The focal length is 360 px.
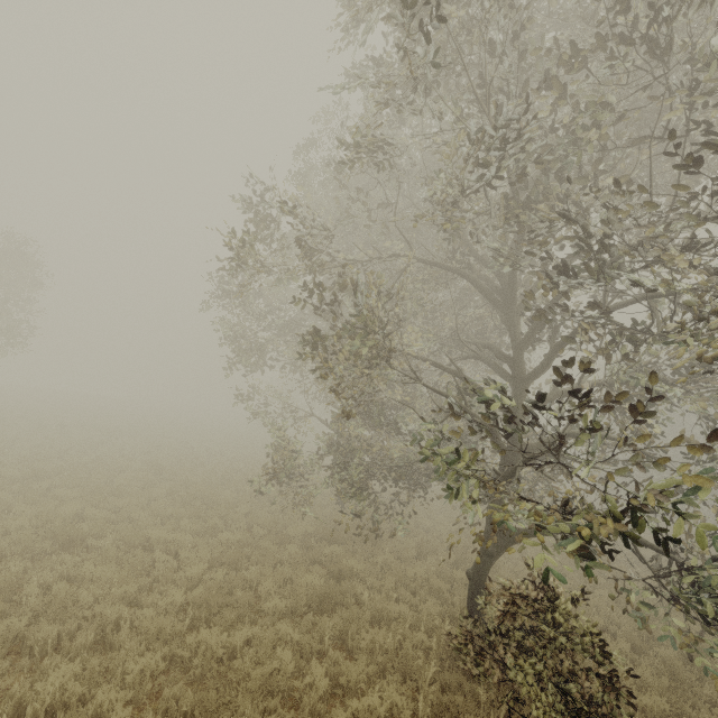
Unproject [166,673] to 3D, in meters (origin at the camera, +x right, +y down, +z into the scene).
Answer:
(-3.18, 5.21, 5.94)

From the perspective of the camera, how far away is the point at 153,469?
16.9 meters

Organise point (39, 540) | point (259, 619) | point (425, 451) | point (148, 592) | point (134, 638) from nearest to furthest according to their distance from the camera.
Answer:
1. point (425, 451)
2. point (134, 638)
3. point (259, 619)
4. point (148, 592)
5. point (39, 540)

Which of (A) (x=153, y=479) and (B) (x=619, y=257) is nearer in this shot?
(B) (x=619, y=257)

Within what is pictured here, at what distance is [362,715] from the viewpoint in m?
5.26

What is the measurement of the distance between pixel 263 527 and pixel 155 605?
5192mm

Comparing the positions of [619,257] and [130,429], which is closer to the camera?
[619,257]

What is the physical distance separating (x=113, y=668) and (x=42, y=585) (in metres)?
3.26

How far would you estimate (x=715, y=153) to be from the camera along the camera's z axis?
3.65 meters

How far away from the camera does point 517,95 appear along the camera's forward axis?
6.40 metres

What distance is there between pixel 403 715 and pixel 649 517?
673 cm

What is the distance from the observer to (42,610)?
6.40 meters

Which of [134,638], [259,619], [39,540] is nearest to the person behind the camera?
[134,638]

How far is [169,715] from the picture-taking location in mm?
5078

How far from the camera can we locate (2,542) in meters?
8.29

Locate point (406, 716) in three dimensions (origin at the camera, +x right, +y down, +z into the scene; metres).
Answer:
(0.71, 5.30, 5.32)

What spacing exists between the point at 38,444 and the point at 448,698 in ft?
67.0

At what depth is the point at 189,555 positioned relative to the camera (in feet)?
29.9

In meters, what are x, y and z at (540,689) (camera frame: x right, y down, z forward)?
(2.59, 4.72, 5.13)

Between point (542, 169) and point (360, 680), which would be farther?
point (542, 169)

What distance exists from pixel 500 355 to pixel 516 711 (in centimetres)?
700

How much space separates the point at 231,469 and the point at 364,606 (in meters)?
12.9

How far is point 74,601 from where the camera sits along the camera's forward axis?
7.05m
